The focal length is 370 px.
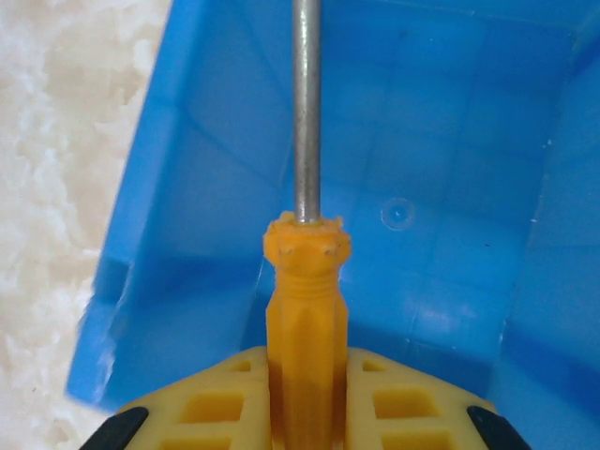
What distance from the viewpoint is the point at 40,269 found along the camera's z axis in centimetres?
22.5

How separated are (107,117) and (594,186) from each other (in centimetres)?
25.1

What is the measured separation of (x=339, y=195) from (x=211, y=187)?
8.7 cm

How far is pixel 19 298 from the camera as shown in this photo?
22.6 cm

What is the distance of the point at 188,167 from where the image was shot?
10.6 centimetres

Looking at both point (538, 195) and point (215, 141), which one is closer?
point (215, 141)

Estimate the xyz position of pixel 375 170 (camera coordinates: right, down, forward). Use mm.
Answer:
(39, -31, 192)

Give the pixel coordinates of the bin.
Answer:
(441, 169)

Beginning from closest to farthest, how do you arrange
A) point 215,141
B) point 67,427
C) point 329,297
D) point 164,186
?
1. point 329,297
2. point 164,186
3. point 215,141
4. point 67,427

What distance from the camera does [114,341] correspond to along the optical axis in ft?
0.301

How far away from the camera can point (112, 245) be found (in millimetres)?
93

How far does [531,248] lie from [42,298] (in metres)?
0.274

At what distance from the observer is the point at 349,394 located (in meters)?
0.069

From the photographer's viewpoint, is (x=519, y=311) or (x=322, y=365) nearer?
(x=322, y=365)

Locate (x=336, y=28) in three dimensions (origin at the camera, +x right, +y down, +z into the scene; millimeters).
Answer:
(20, -109, 200)

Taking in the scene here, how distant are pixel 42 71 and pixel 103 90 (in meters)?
0.047

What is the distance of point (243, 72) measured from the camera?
0.123 metres

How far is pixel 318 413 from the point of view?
0.077 m

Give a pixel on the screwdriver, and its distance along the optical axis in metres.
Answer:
[305,300], 0.073 metres
